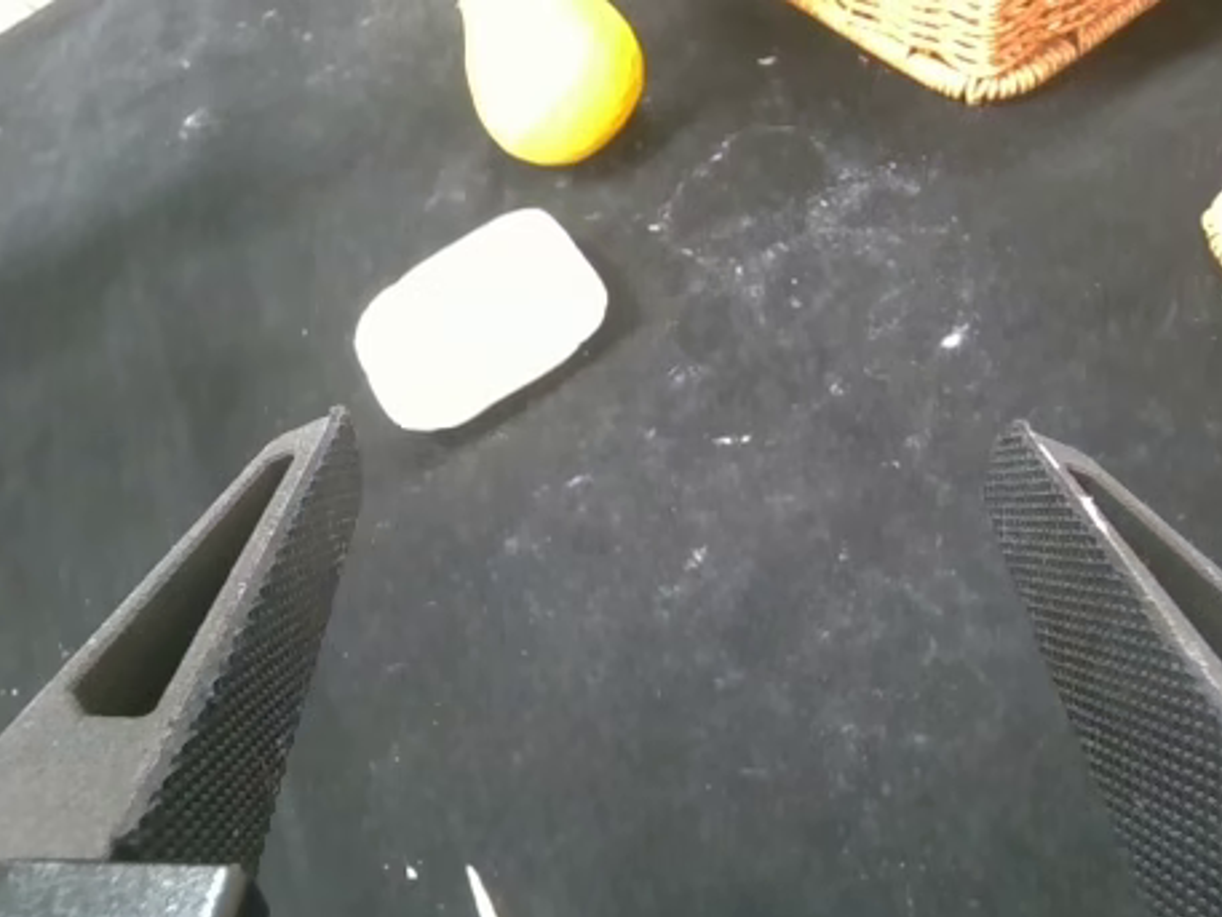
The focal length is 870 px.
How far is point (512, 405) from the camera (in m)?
0.303
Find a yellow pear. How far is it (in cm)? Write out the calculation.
Pixel: (552, 49)
Edges: (469, 82), (643, 82)
Apparent size = 643 − 469 = 174 px
Actual size ≈ 6.8 cm
Depth = focal length × actual size / apparent size = 870 × 6.8 / 174 = 34.0 cm
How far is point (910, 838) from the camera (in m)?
0.203
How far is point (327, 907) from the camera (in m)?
0.237
